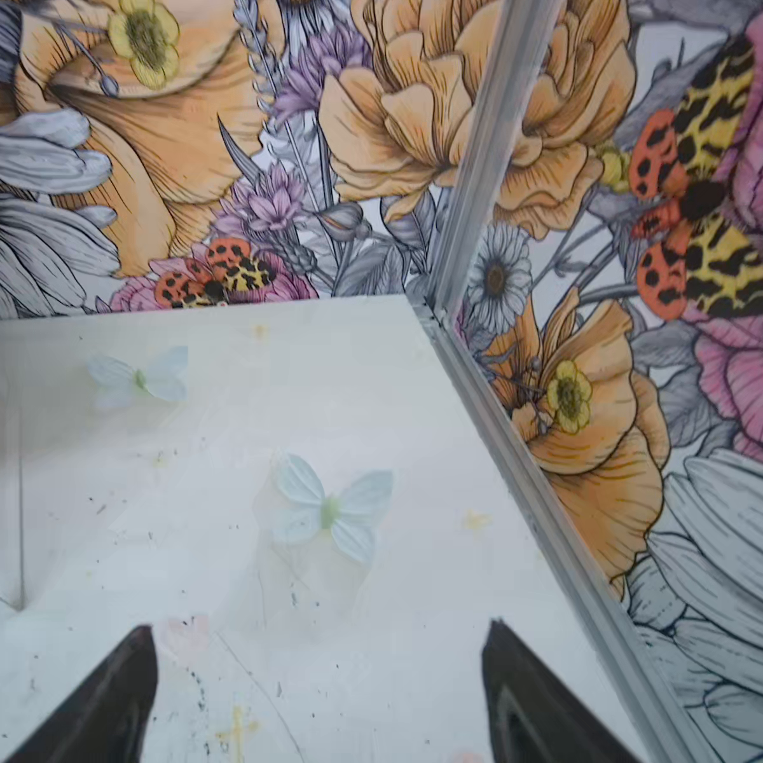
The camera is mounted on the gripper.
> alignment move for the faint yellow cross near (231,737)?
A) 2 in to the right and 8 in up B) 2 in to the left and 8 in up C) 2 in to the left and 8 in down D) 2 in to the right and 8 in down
C)
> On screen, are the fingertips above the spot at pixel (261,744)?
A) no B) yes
B)
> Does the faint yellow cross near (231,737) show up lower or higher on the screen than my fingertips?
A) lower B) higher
A)
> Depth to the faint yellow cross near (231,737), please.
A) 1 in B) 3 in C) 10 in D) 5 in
C)
